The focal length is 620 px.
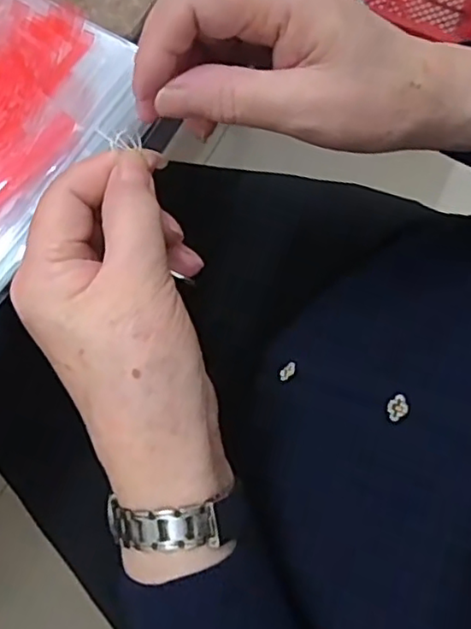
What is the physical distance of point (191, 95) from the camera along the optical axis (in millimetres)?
226

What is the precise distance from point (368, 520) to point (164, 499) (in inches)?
3.57

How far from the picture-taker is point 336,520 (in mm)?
278

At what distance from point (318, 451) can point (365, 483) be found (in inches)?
1.12

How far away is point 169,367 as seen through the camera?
22.0 centimetres

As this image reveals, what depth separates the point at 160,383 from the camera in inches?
8.55

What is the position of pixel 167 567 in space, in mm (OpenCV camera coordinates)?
(-24, 81, 223)

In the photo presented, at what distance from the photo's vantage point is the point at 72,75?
0.938ft

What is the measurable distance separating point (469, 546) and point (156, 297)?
0.136 m

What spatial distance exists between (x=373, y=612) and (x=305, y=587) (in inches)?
1.16

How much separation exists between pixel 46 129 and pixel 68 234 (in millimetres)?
81

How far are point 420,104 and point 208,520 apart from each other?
166 millimetres

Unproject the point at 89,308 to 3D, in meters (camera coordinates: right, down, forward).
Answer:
(-0.052, -0.003, 0.217)

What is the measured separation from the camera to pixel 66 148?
0.914 feet

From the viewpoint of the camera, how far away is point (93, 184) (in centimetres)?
23.4

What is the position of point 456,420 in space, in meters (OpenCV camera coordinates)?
(0.083, 0.038, 0.262)

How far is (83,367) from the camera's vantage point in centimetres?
21.8

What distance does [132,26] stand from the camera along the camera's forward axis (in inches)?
12.08
